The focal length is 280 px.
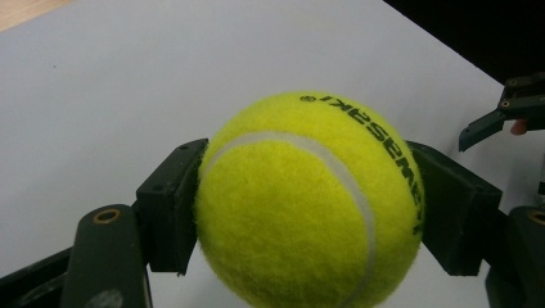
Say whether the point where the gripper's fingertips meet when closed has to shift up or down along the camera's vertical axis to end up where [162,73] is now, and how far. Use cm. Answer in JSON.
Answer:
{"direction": "up", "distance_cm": 7.5}

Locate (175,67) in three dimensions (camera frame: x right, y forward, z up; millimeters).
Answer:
(-91, 259, 81)

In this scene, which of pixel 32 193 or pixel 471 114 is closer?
pixel 32 193

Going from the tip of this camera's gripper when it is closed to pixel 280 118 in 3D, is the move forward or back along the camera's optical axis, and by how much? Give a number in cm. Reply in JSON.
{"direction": "back", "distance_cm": 5.2}

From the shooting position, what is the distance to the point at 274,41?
0.306 m

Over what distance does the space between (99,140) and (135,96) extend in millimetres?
48

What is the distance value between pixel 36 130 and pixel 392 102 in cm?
33.3

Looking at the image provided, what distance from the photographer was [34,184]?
0.625ft

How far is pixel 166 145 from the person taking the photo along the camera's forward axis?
22.6cm

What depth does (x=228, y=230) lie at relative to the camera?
2.40 inches

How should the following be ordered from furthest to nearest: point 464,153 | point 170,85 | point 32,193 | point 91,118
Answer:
point 464,153 > point 170,85 > point 91,118 > point 32,193

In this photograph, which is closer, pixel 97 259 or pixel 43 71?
pixel 97 259

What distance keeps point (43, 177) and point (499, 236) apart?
25.0cm

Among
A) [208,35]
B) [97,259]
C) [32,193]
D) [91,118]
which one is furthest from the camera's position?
[208,35]

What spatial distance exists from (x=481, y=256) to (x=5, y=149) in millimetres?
273

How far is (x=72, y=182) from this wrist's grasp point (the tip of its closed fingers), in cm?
17.6

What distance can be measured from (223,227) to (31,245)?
0.617ft

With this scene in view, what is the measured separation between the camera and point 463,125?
1.085ft

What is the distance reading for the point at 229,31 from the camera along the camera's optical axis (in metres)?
0.295

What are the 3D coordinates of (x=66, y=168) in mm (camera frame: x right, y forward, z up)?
(-149, 200, -10)

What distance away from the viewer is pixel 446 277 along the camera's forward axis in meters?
0.243

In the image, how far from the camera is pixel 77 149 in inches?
8.15

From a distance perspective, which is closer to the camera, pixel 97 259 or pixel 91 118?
pixel 97 259

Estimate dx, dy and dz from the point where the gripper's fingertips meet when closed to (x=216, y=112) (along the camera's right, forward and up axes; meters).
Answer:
(-0.060, 0.139, 0.040)

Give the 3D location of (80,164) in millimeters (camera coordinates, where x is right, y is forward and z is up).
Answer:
(-141, 203, -8)

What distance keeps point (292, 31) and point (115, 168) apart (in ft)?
0.774

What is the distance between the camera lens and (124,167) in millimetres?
211
